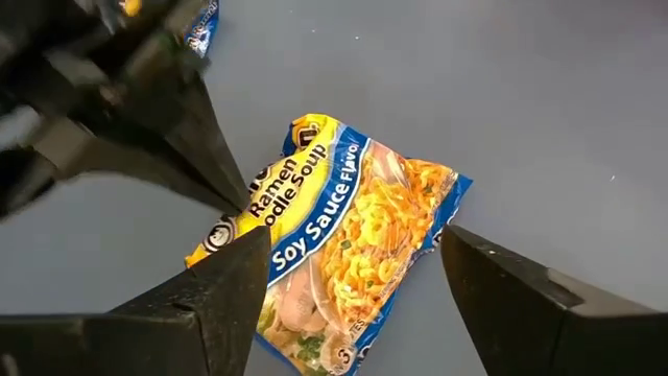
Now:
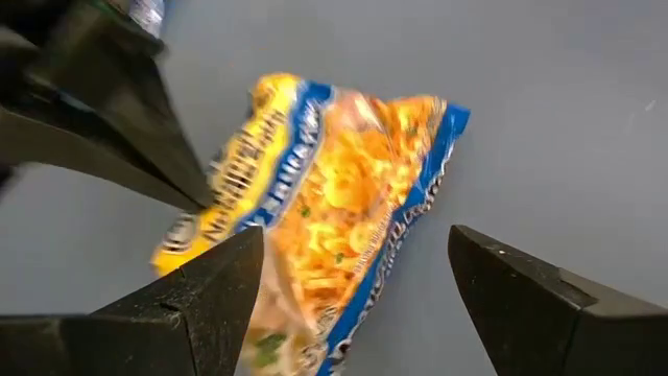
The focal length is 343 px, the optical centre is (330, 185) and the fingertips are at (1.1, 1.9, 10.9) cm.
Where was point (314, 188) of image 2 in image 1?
[352, 224]
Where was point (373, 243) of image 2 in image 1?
[395, 276]
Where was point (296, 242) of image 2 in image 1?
[339, 268]
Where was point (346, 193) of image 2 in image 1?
[379, 235]
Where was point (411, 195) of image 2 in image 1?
[424, 242]
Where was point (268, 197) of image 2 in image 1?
[307, 223]
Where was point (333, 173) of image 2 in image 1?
[370, 217]
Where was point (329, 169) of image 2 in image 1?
[366, 212]
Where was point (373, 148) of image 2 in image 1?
[399, 200]
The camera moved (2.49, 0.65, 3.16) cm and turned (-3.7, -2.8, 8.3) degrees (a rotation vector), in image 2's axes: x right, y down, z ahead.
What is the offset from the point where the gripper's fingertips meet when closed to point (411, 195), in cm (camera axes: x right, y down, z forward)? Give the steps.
In image 1: (424, 242)
Lens distortion: small
With the camera's turn undone = (424, 242) rotated by (3.7, 2.8, -8.3) degrees = (447, 205)
Shift in x = 447 - 411 = 36 px
Pixels from centre = 447 - 330 = 117 px
Depth = (focal length × move right - pixels from centre × move ahead) / shift = (343 × 2.49 - 117 × 3.16) / 36 = (854.07 - 369.72) / 36 = 484.35 / 36 = 13.5 cm
Right of the camera = (x - centre x) × depth / focal length = (411 - 330) × 13.5 / 343 = 3.2 cm
Down from the camera = (y - centre y) × depth / focal length = (195 - 185) × 13.5 / 343 = 0.4 cm
Offset = (right, down, depth) - fingertips = (3.2, 0.4, 13.5) - (1.1, 1.9, 10.9) = (2.1, -1.5, 2.6) cm
Between the fingers? no
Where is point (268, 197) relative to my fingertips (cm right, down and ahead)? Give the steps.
In image 1: (307, 223)
Lens distortion: small
With the camera's turn undone = (307, 223) rotated by (3.7, 2.8, -8.3) degrees = (328, 202)
Shift in x = 328 - 268 = 60 px
Pixels from centre = 328 - 330 = -2 px
Depth = (focal length × move right - pixels from centre × move ahead) / shift = (343 × 2.49 - (-2) × 3.16) / 60 = (854.07 - (-6.32)) / 60 = 860.39 / 60 = 14.3 cm
Right of the camera = (x - centre x) × depth / focal length = (268 - 330) × 14.3 / 343 = -2.6 cm
Down from the camera = (y - centre y) × depth / focal length = (197 - 185) × 14.3 / 343 = 0.5 cm
Offset = (right, down, depth) - fingertips = (-2.6, 0.5, 14.3) - (1.1, 1.9, 10.9) = (-3.7, -1.4, 3.4) cm
Between the fingers? no
